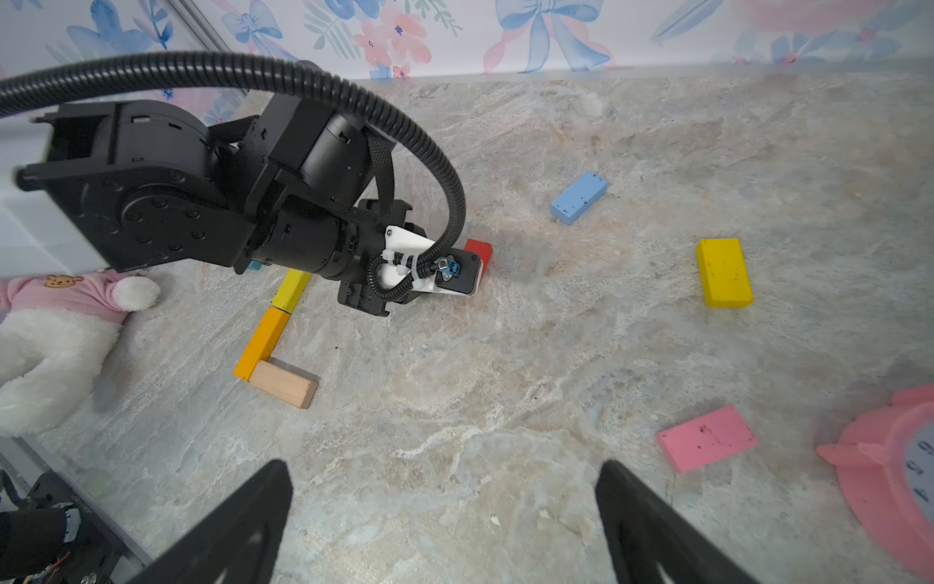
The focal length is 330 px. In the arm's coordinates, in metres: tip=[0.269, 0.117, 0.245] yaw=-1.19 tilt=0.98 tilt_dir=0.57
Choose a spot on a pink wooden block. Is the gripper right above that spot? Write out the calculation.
Pink wooden block: pixel (708, 439)
Where the gripper would land: (516, 478)
Offset right in the picture ~ 0.154 m
Offset up in the picture ~ 0.028 m
Picture right, in the arm's axes = (cos(yaw), sin(yaw)) = (cos(-1.19), sin(-1.19)) = (0.372, -0.928)
Picture up, in the arm's axes = (-sin(yaw), cos(yaw)) = (0.928, 0.372)
Move = offset right * picture right + offset up * picture up = 0.154 * (0.372, -0.928) + 0.028 * (0.928, 0.372) = (0.083, -0.132) m
Target = tip + move = (0.269, 0.117) + (0.083, -0.132) = (0.352, -0.015) m
Distance to move = sqrt(0.083**2 + (-0.132)**2) = 0.156 m
Lined up (within 0.02 m)? 0.156 >= 0.02, so no
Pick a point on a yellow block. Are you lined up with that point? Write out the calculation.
Yellow block: pixel (727, 290)
Where the gripper would land: (516, 478)
Offset right in the picture ~ 0.204 m
Offset up in the picture ~ 0.143 m
Picture right, in the arm's axes = (cos(yaw), sin(yaw)) = (cos(-1.19), sin(-1.19)) = (0.372, -0.928)
Picture up, in the arm's axes = (-sin(yaw), cos(yaw)) = (0.928, 0.372)
Move = offset right * picture right + offset up * picture up = 0.204 * (0.372, -0.928) + 0.143 * (0.928, 0.372) = (0.209, -0.136) m
Target = tip + move = (0.269, 0.117) + (0.209, -0.136) = (0.478, -0.019) m
Distance to move = sqrt(0.209**2 + (-0.136)**2) = 0.249 m
Lined up (within 0.02 m)? 0.249 >= 0.02, so no
